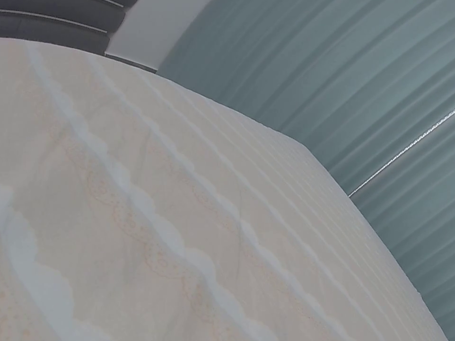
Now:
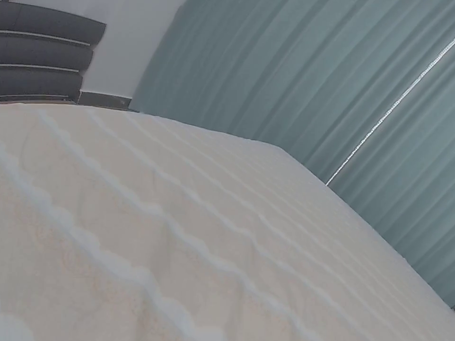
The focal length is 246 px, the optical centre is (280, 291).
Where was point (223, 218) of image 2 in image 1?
[162, 222]
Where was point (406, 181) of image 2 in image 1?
[435, 208]
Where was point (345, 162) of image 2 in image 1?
[373, 174]
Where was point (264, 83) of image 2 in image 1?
[299, 74]
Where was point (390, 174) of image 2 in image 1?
[419, 197]
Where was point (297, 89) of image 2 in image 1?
[334, 86]
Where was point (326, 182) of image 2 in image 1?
[349, 194]
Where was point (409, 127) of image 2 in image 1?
[448, 149]
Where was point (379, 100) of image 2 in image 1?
[420, 114]
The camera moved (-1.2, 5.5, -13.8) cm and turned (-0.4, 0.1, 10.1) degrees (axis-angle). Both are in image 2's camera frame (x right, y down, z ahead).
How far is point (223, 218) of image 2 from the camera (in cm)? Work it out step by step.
Same point in image 1: (162, 222)
Lens distortion: too large to triangulate
Depth: about 27.5 cm
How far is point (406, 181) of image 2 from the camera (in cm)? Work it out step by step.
Same point in image 1: (435, 208)
Lens distortion: too large to triangulate
Depth: about 129.9 cm
